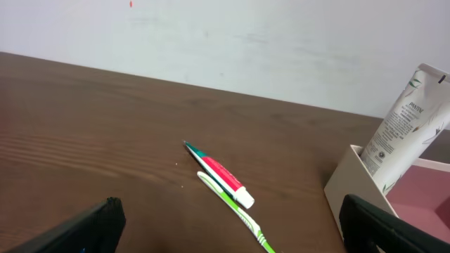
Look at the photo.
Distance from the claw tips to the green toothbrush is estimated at 201mm.
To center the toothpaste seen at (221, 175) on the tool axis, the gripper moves 8mm to the left and 131mm down.
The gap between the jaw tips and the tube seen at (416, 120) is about 261mm.
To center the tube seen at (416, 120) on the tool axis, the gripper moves 208mm to the right and 30mm down.
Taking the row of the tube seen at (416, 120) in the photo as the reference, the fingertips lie below it.
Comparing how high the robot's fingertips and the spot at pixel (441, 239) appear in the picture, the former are higher.
